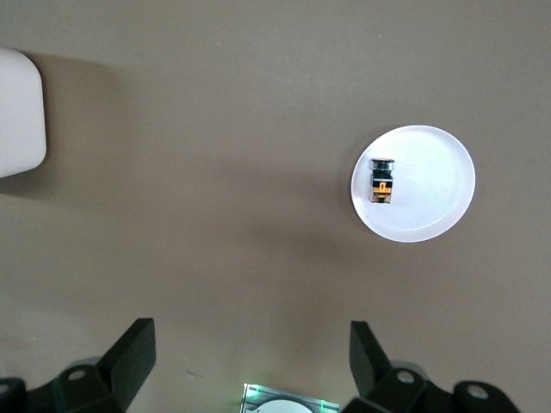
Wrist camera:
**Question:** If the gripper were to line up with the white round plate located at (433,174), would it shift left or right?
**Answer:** right

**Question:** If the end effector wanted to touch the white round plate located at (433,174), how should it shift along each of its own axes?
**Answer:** right: 0.256 meters; up: 0.071 meters; forward: 0.359 meters

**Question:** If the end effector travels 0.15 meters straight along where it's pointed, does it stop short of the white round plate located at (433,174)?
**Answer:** yes

